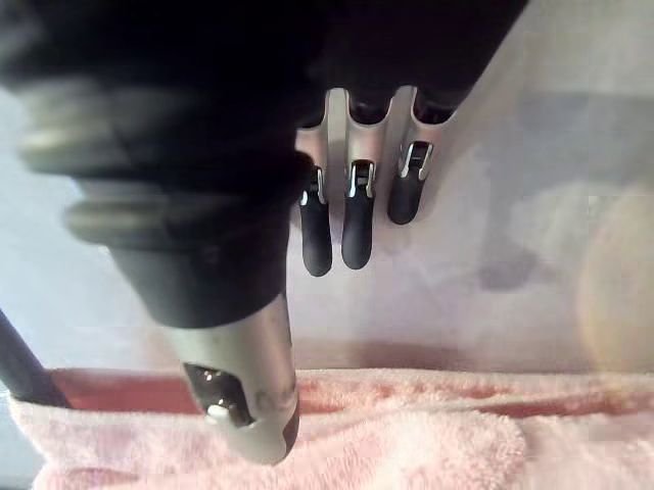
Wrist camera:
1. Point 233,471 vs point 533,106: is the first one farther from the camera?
yes
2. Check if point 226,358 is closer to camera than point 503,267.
yes
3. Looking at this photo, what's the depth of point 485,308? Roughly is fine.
154 millimetres
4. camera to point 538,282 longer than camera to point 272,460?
yes
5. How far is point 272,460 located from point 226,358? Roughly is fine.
45 millimetres
